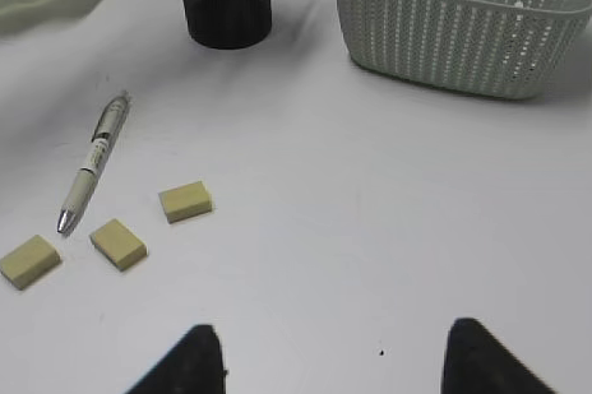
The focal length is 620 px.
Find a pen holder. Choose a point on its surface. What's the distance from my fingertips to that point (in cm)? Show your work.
Where the fingertips would meet: pixel (337, 373), depth ≈ 12.1 cm
Pen holder: pixel (225, 4), depth ≈ 51.3 cm
Ahead = object depth − fingertip depth = 51.3 − 12.1 = 39.2 cm
Right of the fingertips ≈ -9.5 cm
Down from the fingertips ≈ -21.9 cm
Total distance = √(ahead² + right² + down²) = √(39.2² + (-9.5)² + (-21.9)²) = 45.9 cm
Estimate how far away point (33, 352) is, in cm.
35.9
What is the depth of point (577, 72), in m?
0.534
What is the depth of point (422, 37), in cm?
47.4
